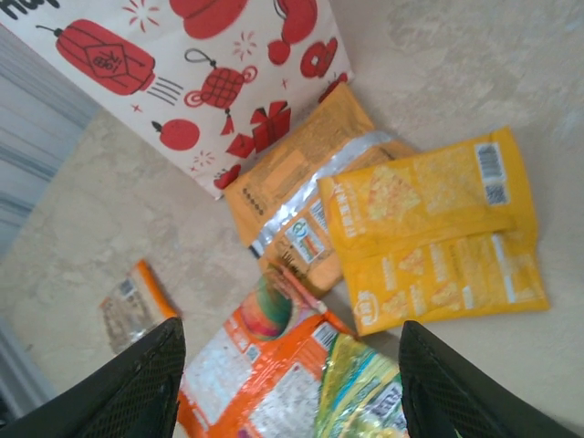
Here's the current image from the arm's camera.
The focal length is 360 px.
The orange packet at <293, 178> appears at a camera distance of 335 millimetres.
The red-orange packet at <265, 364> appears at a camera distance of 285 millimetres.
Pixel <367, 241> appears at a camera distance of 290 millimetres.
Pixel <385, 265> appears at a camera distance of 276 millimetres.
